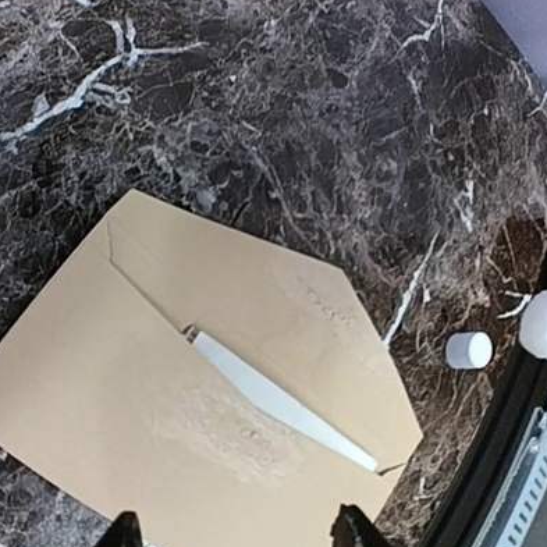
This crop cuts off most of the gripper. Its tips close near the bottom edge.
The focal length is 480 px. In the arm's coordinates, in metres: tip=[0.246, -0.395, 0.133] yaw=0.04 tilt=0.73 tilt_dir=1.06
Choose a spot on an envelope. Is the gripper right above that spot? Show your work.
Envelope: pixel (96, 393)
Going straight down, the gripper lands at: (124, 447)
Error right in the picture ~ -0.012 m
Error up in the picture ~ 0.025 m
Picture right, in the arm's axes = (cos(yaw), sin(yaw)) = (cos(0.04), sin(0.04)) = (0.999, 0.040)
Picture up, in the arm's axes = (-sin(yaw), cos(yaw)) = (-0.040, 0.999)
Move = error right * picture right + error up * picture up = -0.012 * (0.999, 0.040) + 0.025 * (-0.040, 0.999) = (-0.013, 0.024) m
Goal = tip + move = (0.246, -0.395) + (-0.013, 0.024) = (0.233, -0.371) m
Length of the move = sqrt((-0.013)**2 + 0.024**2) = 0.027 m
Lined up (within 0.02 m)? 0.027 >= 0.02, so no
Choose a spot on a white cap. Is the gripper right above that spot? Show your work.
White cap: pixel (468, 351)
Going straight down, the gripper lands at: (124, 447)
Error right in the picture ~ 0.208 m
Error up in the picture ~ 0.039 m
Picture right, in the arm's axes = (cos(yaw), sin(yaw)) = (cos(0.04), sin(0.04)) = (0.999, 0.040)
Picture up, in the arm's axes = (-sin(yaw), cos(yaw)) = (-0.040, 0.999)
Move = error right * picture right + error up * picture up = 0.208 * (0.999, 0.040) + 0.039 * (-0.040, 0.999) = (0.206, 0.047) m
Goal = tip + move = (0.246, -0.395) + (0.206, 0.047) = (0.452, -0.348) m
Length of the move = sqrt(0.206**2 + 0.047**2) = 0.211 m
Lined up (within 0.02 m)? 0.211 >= 0.02, so no
